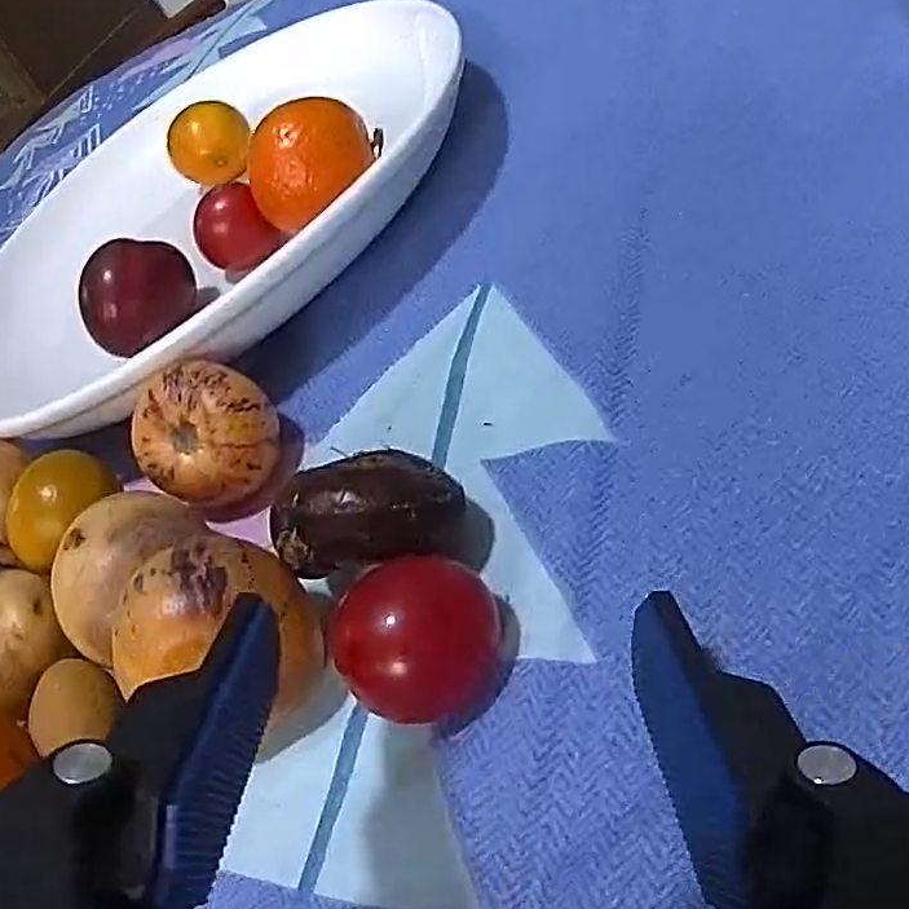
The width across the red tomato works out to 3.1 cm.
